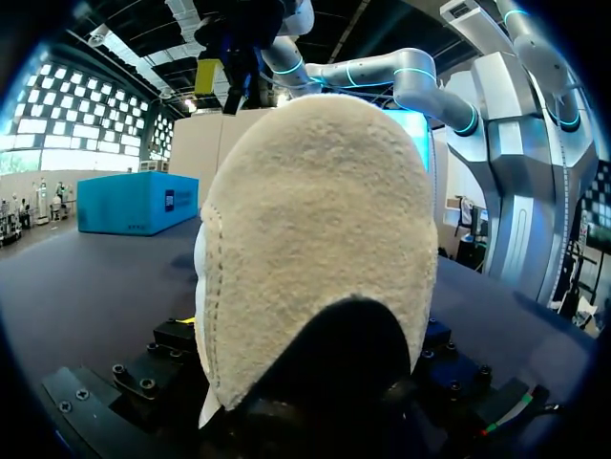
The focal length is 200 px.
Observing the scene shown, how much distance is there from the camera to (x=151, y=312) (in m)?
0.13

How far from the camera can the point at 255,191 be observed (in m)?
0.04

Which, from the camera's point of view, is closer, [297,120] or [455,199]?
[297,120]

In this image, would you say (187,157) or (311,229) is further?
(187,157)

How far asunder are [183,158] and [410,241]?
9.303 ft

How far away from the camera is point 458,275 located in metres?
0.26

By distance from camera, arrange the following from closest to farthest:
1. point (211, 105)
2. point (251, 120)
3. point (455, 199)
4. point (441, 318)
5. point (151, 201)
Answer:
1. point (441, 318)
2. point (151, 201)
3. point (251, 120)
4. point (455, 199)
5. point (211, 105)

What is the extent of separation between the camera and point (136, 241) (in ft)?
0.99

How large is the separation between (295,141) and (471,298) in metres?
0.28

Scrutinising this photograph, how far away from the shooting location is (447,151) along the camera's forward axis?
2.40 m

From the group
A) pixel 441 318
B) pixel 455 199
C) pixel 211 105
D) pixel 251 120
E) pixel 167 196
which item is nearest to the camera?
pixel 441 318

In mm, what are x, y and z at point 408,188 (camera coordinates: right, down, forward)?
(26, -11, 45)

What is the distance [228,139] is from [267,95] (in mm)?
3653

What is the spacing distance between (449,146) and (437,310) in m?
0.65

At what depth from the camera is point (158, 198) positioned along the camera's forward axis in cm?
37.3

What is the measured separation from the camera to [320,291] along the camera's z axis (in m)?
0.04

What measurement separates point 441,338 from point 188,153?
282.6cm

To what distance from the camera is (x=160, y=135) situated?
4.29 meters

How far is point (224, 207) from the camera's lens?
4.4 cm

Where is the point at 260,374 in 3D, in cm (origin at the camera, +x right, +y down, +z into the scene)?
(-1.0, 3.3, 3.8)

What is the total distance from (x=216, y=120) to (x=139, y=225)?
92.95 inches

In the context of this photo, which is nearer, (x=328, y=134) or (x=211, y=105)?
(x=328, y=134)

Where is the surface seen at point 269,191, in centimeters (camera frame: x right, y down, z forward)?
(-0.7, -0.9, 4.2)
